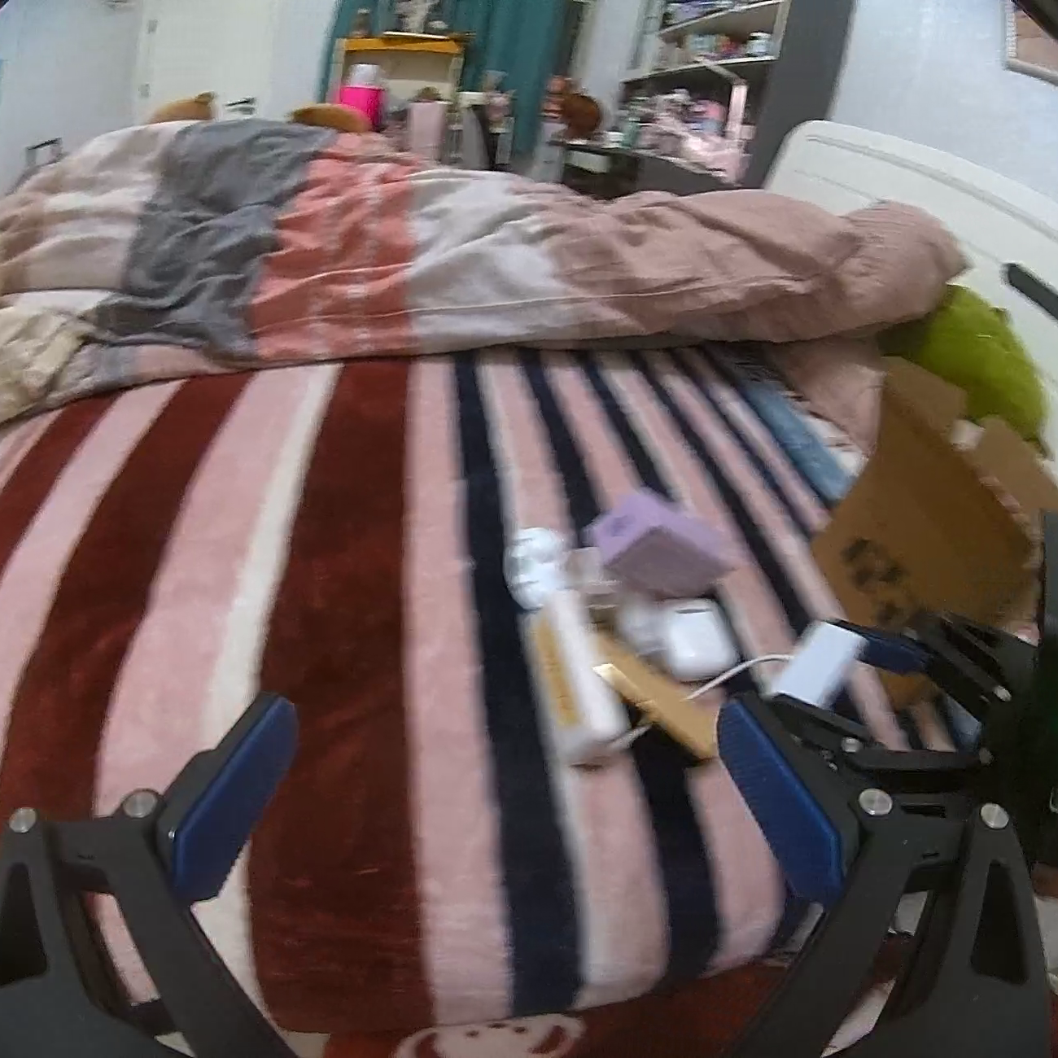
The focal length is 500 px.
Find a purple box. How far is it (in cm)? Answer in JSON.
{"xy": [653, 545], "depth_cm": 23.9}
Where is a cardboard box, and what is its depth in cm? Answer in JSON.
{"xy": [937, 526], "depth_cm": 21.8}
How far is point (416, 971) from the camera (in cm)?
13.8
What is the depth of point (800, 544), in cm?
35.8
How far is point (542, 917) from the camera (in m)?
0.16
